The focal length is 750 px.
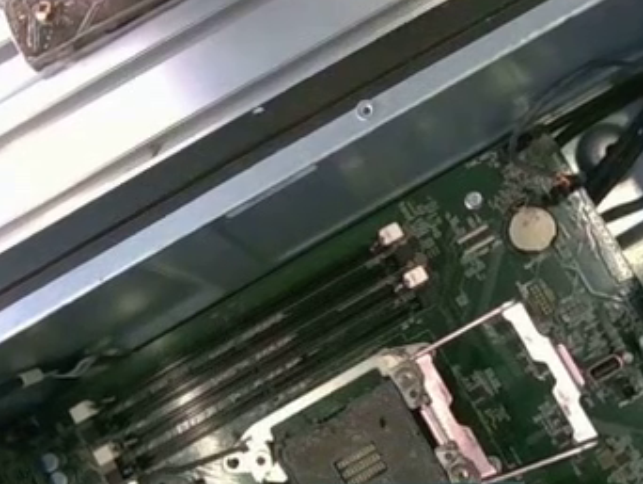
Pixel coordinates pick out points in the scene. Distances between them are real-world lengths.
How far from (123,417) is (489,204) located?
0.181 meters

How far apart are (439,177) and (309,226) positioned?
2.70 inches

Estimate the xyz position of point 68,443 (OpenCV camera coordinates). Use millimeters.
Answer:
(-109, 87, 323)

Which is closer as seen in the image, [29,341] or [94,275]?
[94,275]

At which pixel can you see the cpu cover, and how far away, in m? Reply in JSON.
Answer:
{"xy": [516, 385], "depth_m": 0.310}

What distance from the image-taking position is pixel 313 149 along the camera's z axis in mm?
180

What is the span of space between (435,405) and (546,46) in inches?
6.17

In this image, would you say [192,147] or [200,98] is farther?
[200,98]

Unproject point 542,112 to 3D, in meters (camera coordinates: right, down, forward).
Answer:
(0.097, -0.057, 0.326)

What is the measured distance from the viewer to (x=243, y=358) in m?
0.320

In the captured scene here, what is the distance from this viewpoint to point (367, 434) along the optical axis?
30.9cm

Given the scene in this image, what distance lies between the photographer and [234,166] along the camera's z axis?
18.1cm

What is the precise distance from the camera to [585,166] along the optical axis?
0.336m

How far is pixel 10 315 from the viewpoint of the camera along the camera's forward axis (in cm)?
18.1

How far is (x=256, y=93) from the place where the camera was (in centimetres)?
35.2

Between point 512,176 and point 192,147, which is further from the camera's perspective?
point 512,176

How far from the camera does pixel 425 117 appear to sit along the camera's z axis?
0.203 meters

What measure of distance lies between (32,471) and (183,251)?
0.501ft
